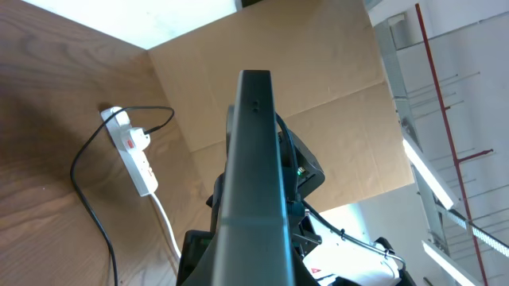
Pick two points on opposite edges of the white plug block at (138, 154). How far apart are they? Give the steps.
True size ≈ 19.0 cm
Edges: (118, 113), (156, 189)
Size in pixels = √((156 − 118)² + (189 − 113)²) = 85 px
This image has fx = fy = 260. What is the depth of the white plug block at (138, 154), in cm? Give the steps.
Distance from the camera = focal length × true size ÷ size in pixels = 260 × 19.0 ÷ 85 = 58.1 cm
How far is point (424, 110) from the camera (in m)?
2.840
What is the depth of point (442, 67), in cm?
273.1
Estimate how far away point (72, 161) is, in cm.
42.3
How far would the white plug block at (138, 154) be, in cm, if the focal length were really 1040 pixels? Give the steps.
Distance from the camera = focal length × true size ÷ size in pixels = 1040 × 19.0 ÷ 85 = 232.5 cm
